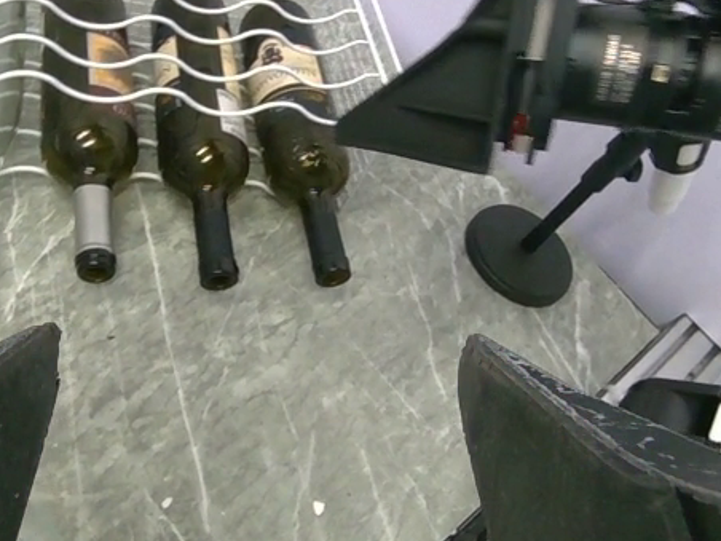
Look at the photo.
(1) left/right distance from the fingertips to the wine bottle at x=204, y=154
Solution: Left: 6.0 centimeters
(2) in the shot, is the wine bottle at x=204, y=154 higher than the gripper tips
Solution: Yes
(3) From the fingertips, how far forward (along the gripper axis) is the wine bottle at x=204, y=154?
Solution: Roughly 32.6 centimeters
